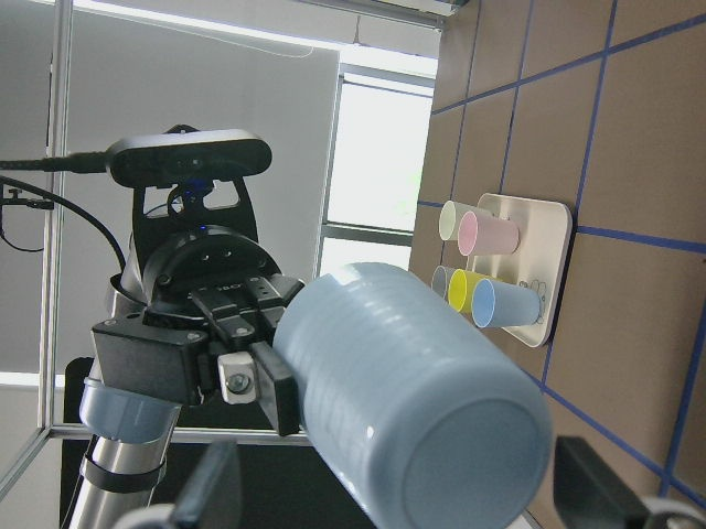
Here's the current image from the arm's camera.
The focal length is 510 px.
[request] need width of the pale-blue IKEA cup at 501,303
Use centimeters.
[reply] about 6.5 centimeters
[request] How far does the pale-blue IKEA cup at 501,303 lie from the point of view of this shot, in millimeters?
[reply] about 753 millimeters
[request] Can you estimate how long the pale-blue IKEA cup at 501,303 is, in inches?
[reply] about 4.0 inches
